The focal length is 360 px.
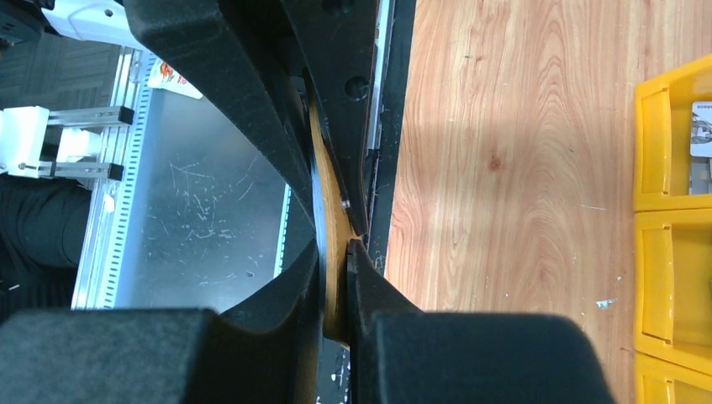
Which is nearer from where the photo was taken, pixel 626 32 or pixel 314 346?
pixel 314 346

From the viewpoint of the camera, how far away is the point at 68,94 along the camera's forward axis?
2313 millimetres

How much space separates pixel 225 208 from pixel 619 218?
503 mm

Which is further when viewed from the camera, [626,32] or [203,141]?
[203,141]

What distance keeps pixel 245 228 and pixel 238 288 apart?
0.09 metres

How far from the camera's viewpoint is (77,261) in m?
0.74

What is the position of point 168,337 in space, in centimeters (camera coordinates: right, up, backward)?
(-1.7, -1.2, -3.2)

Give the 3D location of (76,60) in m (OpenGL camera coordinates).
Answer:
(-1.850, 0.936, -2.340)

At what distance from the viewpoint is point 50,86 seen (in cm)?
242.6

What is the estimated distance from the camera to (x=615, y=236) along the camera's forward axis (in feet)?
1.16

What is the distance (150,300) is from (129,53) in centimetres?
49.3

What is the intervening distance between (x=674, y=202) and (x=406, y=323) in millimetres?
367

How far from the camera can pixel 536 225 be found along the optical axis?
0.38m

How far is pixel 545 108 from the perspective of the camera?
0.39 metres

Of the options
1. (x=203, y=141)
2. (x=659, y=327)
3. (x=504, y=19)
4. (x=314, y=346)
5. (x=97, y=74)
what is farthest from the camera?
(x=97, y=74)

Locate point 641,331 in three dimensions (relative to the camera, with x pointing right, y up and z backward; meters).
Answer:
(0.242, -0.109, -0.307)

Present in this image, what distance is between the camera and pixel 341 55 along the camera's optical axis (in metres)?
0.10

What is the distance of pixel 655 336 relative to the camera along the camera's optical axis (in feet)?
0.98

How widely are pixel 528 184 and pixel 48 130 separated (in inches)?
37.73

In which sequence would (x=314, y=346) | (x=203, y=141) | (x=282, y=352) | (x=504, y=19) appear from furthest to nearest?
(x=203, y=141)
(x=504, y=19)
(x=314, y=346)
(x=282, y=352)

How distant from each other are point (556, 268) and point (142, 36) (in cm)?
39.8

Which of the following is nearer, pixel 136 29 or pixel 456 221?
pixel 136 29

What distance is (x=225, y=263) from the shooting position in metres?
0.54
